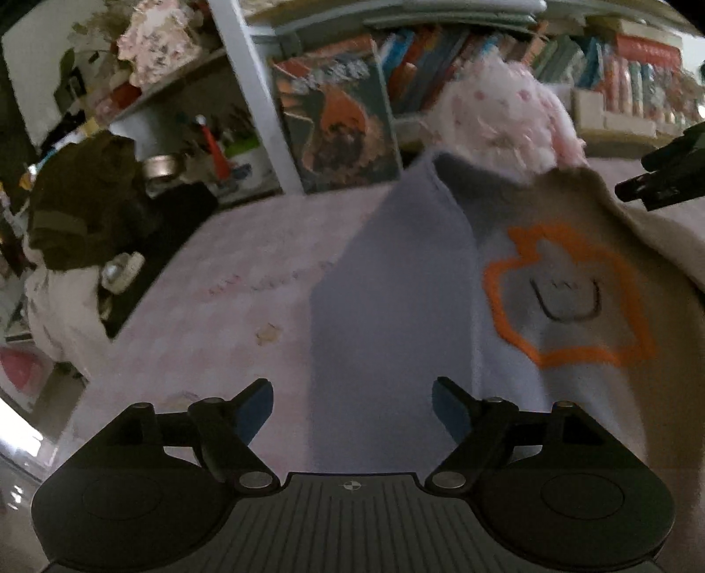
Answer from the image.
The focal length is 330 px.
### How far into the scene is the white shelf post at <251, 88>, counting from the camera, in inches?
16.8 in

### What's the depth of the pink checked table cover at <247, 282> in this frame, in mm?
371 mm

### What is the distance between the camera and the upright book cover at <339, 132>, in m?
0.448 m

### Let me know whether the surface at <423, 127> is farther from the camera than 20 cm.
yes

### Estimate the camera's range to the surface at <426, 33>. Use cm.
40.5 cm

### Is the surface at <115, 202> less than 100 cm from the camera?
yes

